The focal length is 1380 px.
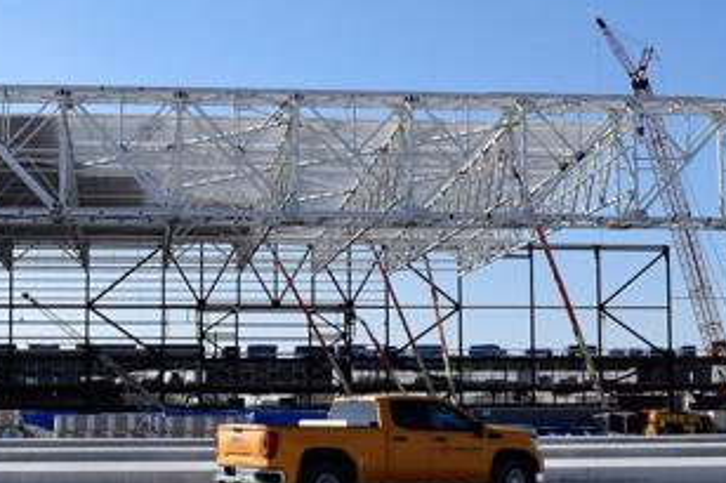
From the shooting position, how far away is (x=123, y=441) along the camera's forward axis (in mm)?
36617

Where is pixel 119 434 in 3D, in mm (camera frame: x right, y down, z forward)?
(-8394, 6643, 46869)

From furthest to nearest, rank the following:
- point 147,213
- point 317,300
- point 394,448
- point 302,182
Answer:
point 317,300 > point 302,182 > point 147,213 > point 394,448

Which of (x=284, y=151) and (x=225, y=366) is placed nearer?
(x=284, y=151)

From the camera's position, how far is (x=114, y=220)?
149 feet

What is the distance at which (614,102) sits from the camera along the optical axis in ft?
153

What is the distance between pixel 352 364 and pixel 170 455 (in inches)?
1337

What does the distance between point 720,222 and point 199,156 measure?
19.2 meters

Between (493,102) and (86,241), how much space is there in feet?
69.8

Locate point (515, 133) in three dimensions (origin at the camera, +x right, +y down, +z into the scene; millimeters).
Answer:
(5196, -3699, 48228)

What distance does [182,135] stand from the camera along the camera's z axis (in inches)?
1826

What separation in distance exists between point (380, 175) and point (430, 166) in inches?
134

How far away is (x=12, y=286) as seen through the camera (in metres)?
66.6

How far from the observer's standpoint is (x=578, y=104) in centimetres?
4657

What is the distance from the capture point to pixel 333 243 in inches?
2383

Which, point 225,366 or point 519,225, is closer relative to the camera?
point 519,225

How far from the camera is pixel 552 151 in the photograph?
175ft

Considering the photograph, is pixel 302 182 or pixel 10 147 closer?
pixel 10 147

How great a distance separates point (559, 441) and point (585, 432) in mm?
18926

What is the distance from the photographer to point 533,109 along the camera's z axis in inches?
1843

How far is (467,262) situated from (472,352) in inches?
238

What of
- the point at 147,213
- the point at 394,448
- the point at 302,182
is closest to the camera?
the point at 394,448

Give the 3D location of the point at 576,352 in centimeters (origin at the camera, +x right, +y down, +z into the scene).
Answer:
(1083, 567, 7091)
